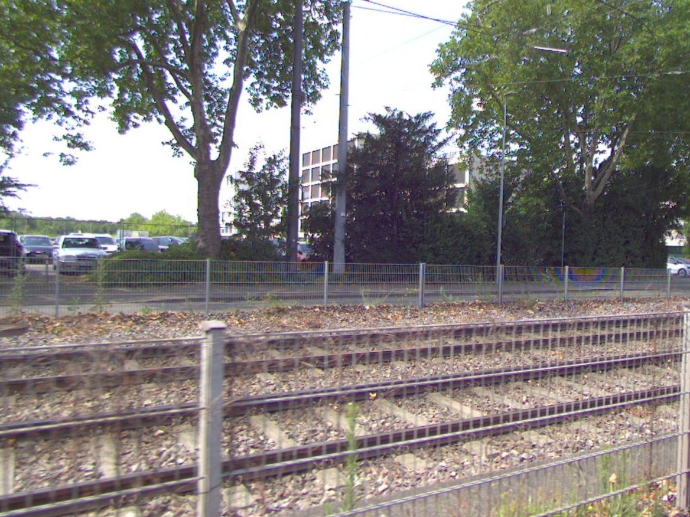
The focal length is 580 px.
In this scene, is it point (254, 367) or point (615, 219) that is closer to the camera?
point (254, 367)

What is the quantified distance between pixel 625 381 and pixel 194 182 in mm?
17359

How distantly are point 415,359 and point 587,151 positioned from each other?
25.9m

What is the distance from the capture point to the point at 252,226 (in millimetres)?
22459

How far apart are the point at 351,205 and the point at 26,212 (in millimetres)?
11684

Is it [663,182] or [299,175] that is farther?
[663,182]

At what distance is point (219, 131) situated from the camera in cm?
2203

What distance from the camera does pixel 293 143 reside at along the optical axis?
920 inches

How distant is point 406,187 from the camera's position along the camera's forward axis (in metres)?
24.0

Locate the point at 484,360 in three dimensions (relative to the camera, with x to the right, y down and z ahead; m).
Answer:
(2.00, 1.41, 8.18)

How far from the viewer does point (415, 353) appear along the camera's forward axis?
8.55 m

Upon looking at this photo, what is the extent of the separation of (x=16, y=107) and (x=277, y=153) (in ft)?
28.6

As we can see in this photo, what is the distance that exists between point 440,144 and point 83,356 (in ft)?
64.5

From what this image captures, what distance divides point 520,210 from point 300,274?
15096 millimetres

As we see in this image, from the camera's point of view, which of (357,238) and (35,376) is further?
(357,238)

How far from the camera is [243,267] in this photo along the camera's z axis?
21720 millimetres

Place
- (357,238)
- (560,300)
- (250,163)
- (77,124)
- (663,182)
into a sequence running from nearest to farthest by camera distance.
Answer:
1. (560,300)
2. (77,124)
3. (250,163)
4. (357,238)
5. (663,182)

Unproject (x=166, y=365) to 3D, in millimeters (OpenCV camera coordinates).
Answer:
(-2361, 1382, 7964)

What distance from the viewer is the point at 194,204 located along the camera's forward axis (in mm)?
21510

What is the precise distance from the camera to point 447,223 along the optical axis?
26.1 meters

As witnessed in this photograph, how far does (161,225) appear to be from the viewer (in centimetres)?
2376

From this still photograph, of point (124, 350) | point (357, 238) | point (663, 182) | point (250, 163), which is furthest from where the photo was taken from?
point (663, 182)

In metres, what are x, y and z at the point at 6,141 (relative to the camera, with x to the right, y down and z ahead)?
(-10.32, -3.43, 18.74)
